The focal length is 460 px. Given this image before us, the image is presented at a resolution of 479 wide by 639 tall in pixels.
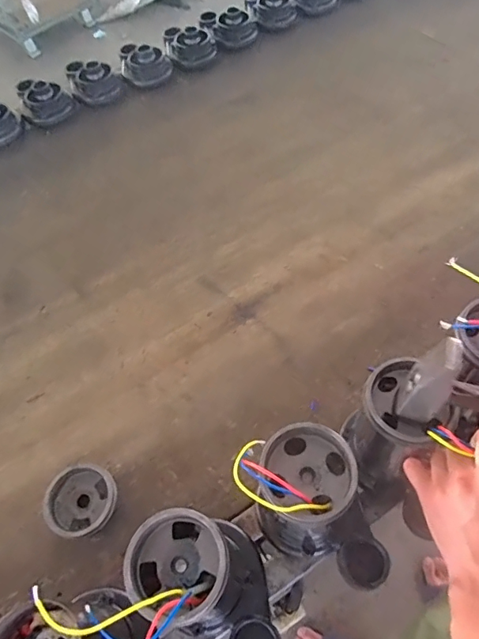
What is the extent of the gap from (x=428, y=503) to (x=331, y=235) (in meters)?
0.504

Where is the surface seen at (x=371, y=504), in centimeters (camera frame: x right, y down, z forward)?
(16.8, 23.4, 57.6)

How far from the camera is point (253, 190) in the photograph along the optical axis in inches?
35.20

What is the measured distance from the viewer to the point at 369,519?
57.2 cm

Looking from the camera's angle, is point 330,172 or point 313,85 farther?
point 313,85

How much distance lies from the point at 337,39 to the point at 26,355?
103.1 cm

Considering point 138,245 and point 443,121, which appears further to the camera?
point 443,121

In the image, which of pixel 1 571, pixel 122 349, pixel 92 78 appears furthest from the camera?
pixel 92 78

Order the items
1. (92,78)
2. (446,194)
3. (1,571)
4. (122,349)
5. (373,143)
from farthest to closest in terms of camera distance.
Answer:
(92,78)
(373,143)
(446,194)
(122,349)
(1,571)

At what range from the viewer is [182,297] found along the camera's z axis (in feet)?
2.557

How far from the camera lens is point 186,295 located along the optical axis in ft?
2.562

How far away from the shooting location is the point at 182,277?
80.2cm

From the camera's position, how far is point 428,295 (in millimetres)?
734

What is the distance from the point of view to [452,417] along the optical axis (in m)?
0.440

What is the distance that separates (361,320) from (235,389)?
0.224 metres

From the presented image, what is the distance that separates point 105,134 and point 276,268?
567 millimetres

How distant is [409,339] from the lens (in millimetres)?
689

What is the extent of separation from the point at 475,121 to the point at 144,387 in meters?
0.853

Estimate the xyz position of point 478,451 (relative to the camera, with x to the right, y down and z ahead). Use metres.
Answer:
(0.214, 0.118, 0.407)

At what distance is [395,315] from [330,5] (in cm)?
95.4

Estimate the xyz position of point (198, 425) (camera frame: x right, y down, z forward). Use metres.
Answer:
(-0.058, 0.152, 0.652)

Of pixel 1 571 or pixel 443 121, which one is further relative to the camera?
pixel 443 121

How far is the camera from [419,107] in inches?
37.89
